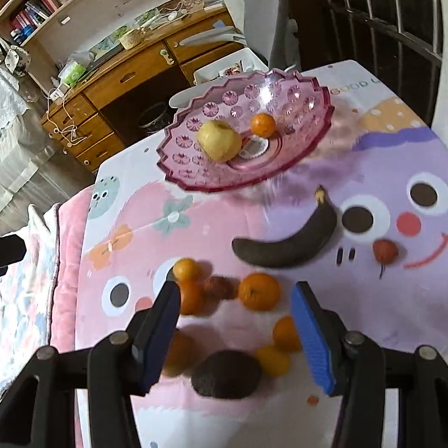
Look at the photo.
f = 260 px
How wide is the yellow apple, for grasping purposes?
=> 7.2 centimeters
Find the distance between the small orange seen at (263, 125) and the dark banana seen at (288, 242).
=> 20.2 centimeters
